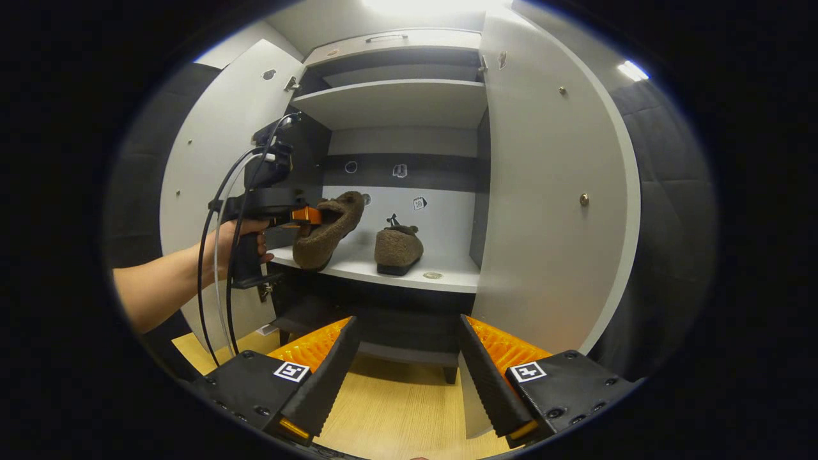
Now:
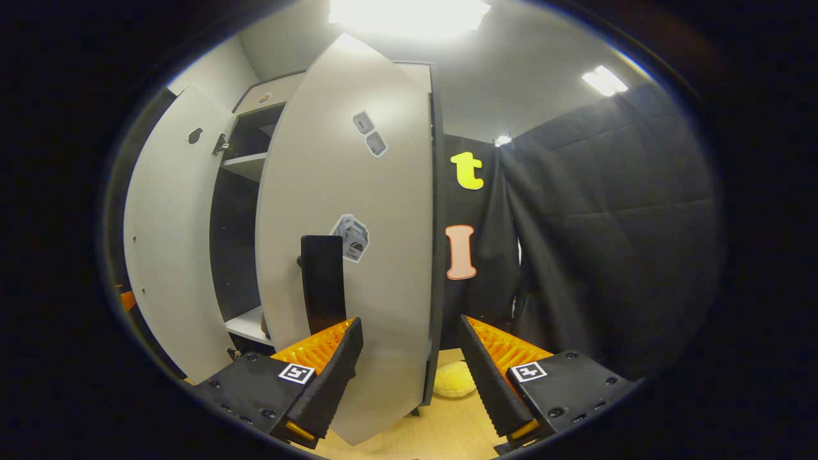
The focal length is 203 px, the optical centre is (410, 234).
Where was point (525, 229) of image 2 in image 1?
hidden
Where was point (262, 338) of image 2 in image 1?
hidden
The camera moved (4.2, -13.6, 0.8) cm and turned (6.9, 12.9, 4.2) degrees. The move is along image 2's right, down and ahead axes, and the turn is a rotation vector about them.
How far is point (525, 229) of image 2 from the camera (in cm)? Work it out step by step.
Same point in image 1: hidden, so can't triangulate
Depth ≈ 93.8 cm
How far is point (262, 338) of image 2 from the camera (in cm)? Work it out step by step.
Same point in image 1: hidden, so can't triangulate
Depth ≈ 29.7 cm
